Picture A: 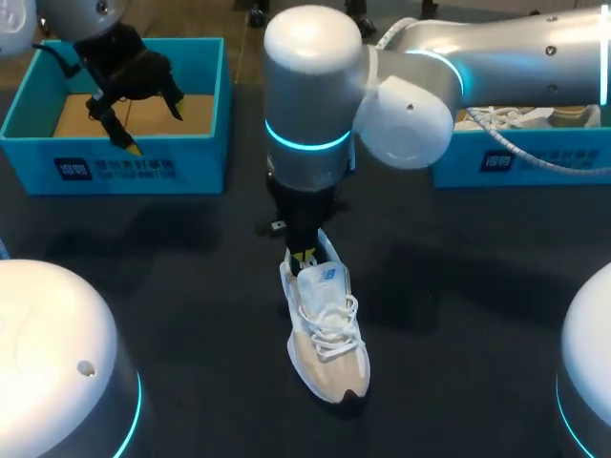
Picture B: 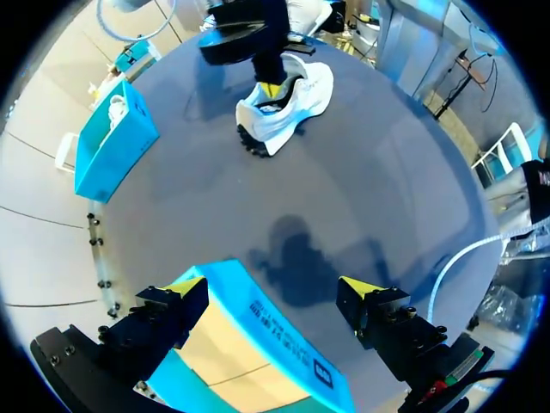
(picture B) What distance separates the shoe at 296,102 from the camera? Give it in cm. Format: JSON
{"value_cm": 28.2}

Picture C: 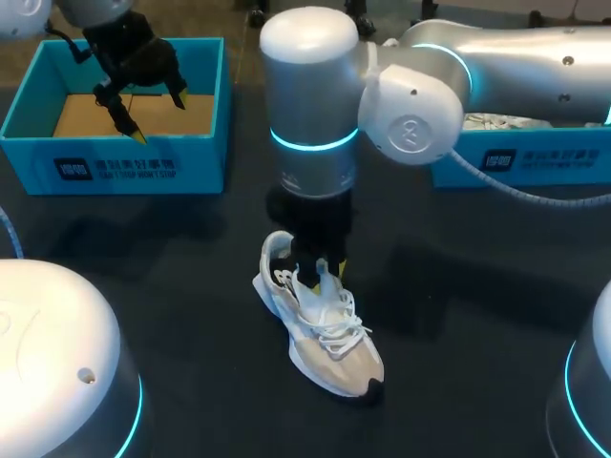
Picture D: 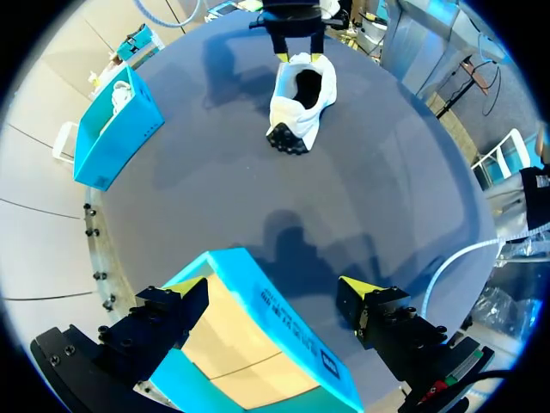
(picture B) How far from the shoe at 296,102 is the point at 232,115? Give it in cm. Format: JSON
{"value_cm": 18.1}

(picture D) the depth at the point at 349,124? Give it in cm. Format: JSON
{"value_cm": 34.4}

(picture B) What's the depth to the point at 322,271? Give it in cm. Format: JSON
{"value_cm": 30.2}

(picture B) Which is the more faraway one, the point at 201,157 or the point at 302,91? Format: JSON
{"value": "point at 201,157"}

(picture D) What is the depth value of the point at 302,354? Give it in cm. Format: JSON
{"value_cm": 17.8}

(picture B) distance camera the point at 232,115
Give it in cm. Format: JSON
{"value_cm": 39.1}

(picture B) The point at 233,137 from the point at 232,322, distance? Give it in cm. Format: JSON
{"value_cm": 35.7}

